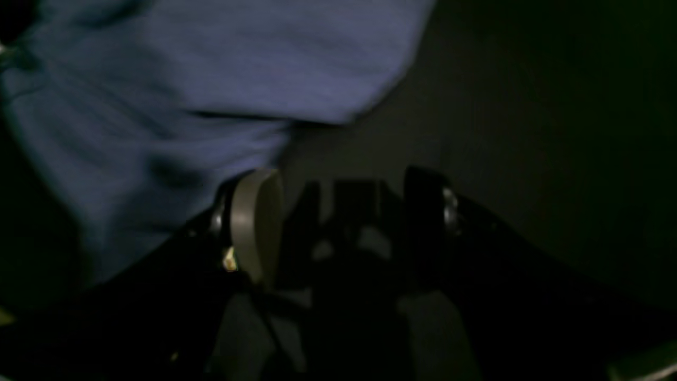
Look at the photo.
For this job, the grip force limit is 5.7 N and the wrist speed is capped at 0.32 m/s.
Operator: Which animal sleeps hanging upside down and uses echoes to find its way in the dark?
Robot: Many bats sleep upside down and navigate using echoes.
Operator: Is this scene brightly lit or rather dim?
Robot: It is rather dim, with much of the picture close to black.
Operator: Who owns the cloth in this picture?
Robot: The photo can't tell me that.
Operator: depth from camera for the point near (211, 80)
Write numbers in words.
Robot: Twenty-four centimetres
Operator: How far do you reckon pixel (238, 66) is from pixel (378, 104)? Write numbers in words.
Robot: Thirteen centimetres
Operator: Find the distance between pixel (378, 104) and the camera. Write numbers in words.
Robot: Twenty-seven centimetres
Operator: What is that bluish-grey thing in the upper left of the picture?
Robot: It looks like a piece of crumpled, bluish-grey cloth.
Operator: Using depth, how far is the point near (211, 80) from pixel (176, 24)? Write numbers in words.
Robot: Five centimetres
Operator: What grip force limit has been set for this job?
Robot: The grip force limit is 5.7 N.
